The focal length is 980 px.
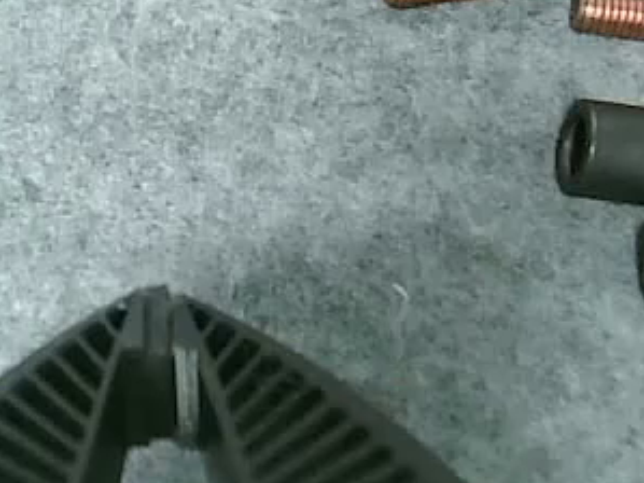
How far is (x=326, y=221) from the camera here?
14.6 cm

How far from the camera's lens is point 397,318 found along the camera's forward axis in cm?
14.4

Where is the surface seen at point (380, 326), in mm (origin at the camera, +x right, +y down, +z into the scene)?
(8, 12, 143)

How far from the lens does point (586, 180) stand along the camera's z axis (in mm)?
141

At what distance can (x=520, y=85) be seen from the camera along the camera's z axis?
6.02 inches

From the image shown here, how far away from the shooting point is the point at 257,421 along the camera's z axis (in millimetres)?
104

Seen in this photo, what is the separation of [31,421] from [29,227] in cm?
4.2

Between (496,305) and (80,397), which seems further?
(496,305)

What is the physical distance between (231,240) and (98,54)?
0.109ft

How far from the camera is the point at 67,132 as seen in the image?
0.136m

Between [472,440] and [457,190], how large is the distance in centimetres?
3.6

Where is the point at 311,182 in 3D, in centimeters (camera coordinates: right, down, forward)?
(-0.2, -0.9, 14.6)

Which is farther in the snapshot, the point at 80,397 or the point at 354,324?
the point at 354,324

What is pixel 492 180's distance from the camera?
0.152 metres

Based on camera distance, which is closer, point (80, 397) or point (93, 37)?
point (80, 397)

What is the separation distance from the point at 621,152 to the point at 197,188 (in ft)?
0.194

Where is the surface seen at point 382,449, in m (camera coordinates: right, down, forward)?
(0.006, 0.019, 0.097)

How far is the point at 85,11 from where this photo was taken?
0.138 meters

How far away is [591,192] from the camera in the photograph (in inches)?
5.66

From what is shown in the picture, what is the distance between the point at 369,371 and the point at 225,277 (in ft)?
0.078
